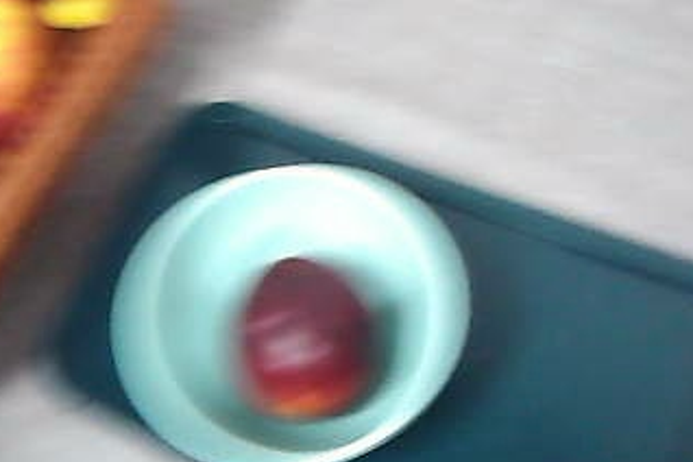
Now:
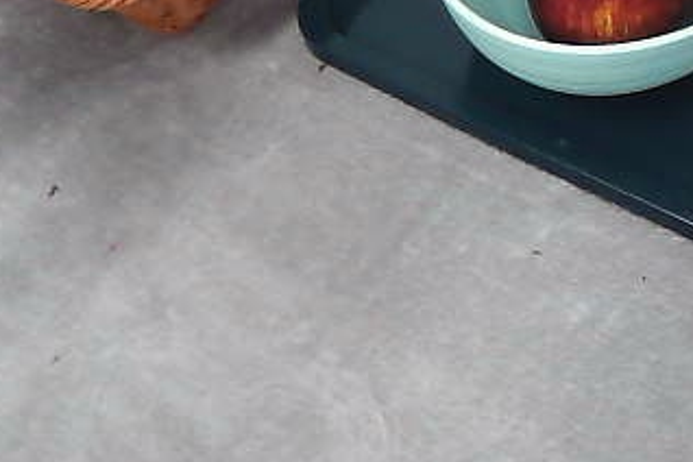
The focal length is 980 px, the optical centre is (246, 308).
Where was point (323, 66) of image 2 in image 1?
[73, 411]
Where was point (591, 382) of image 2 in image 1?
out of view
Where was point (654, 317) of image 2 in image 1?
out of view
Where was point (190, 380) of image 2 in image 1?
out of view
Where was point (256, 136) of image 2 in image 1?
out of view
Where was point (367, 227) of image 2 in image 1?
out of view
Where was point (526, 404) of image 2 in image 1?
out of view
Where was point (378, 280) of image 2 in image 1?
out of view
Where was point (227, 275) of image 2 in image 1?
out of view
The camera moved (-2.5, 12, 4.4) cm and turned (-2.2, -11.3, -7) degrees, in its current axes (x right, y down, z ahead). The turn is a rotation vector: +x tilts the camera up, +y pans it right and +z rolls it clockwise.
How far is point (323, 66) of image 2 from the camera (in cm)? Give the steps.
Same point in image 1: (73, 411)
Lens distortion: small
Without the rotation = (73, 411) rotated by (2.2, 11.3, 7) degrees = (259, 362)
Disparity in y = 362 − 66 = 296 px
Pixels from centre = 362 − 308 = 54 px
Depth = (focal length × move down − pixels from centre × move ahead) / disparity = (980 × 12 − 54 × 4.4) / 296 = (11760 − 237.6) / 296 = 11522.4 / 296 = 38.9 cm
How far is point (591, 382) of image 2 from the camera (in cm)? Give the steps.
Same point in image 1: out of view, so can't triangulate
Depth by eye ≈ 30.7 cm
